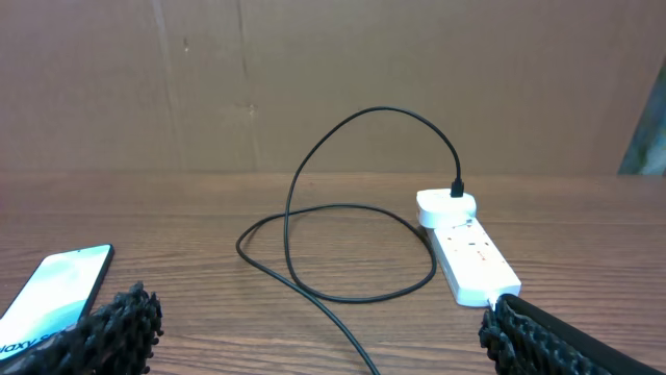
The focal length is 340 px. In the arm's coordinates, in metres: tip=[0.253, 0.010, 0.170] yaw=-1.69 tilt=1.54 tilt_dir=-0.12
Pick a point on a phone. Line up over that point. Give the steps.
Phone: at (57, 286)
Where the gripper would land: below the picture
Offset right in the picture: about -0.295 m
Offset up in the picture: about 0.202 m
Picture right, in the arm's axes = (cos(yaw), sin(yaw)) = (cos(-1.69), sin(-1.69)) = (-0.119, -0.993)
Picture up, in the arm's axes = (-sin(yaw), cos(yaw)) = (0.993, -0.119)
Move = offset right * picture right + offset up * picture up = -0.295 * (-0.119, -0.993) + 0.202 * (0.993, -0.119) = (0.236, 0.269) m
Goal = tip + move = (0.253, 0.010) + (0.236, 0.269) = (0.489, 0.279) m
Distance to move = sqrt(0.236^2 + 0.269^2) = 0.358 m
Already lined up (within 0.02 m)? 0.358 >= 0.02, so no
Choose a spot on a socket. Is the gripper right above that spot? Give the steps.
Socket: at (474, 261)
Where the gripper would land: below the picture
Offset right in the picture: about 0.150 m
Offset up in the picture: about 0.214 m
Picture right, in the arm's axes = (cos(yaw), sin(yaw)) = (cos(-1.69), sin(-1.69)) = (-0.119, -0.993)
Picture up, in the arm's axes = (-sin(yaw), cos(yaw)) = (0.993, -0.119)
Move = offset right * picture right + offset up * picture up = 0.150 * (-0.119, -0.993) + 0.214 * (0.993, -0.119) = (0.195, -0.174) m
Goal = tip + move = (0.253, 0.010) + (0.195, -0.174) = (0.448, -0.164) m
Distance to move = sqrt(0.195^2 + (-0.174)^2) = 0.261 m
Lined up (within 0.02 m)? 0.261 >= 0.02, so no
